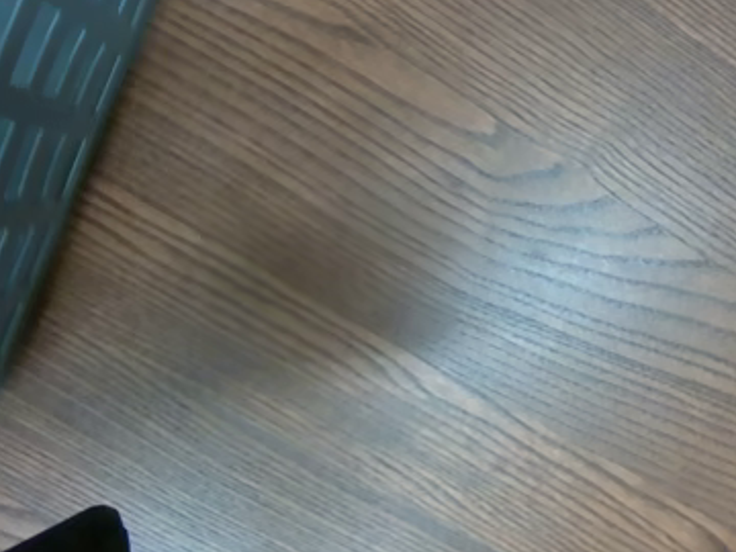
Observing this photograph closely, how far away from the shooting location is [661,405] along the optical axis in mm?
334

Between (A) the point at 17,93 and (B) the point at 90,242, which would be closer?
(A) the point at 17,93

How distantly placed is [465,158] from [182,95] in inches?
5.36

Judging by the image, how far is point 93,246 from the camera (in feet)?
1.104

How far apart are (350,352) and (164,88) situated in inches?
5.98

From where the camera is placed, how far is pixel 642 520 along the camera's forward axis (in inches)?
13.34

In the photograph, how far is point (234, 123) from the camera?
13.02 inches

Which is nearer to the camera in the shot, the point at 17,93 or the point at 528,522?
the point at 17,93

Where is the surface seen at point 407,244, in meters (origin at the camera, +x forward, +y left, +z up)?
(0.332, -0.021, 0.016)

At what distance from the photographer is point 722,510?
33.7 cm

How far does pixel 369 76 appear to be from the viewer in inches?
12.88

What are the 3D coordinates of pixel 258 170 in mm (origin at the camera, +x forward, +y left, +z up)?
(332, 51, 50)

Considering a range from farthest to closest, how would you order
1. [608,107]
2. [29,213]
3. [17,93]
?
1. [608,107]
2. [29,213]
3. [17,93]

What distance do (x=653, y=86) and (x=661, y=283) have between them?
100mm

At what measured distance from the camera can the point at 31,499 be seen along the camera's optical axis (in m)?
0.347

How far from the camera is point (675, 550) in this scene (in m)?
0.340

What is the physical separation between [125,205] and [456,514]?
0.225 m

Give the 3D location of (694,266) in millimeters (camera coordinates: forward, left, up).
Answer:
(328, -171, 5)

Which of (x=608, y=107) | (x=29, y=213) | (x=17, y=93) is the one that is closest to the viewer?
(x=17, y=93)

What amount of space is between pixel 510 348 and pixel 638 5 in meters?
0.184

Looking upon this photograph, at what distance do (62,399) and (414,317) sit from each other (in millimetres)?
175

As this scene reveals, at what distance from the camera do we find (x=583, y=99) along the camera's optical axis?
0.324 m

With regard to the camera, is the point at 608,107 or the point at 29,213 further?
the point at 608,107
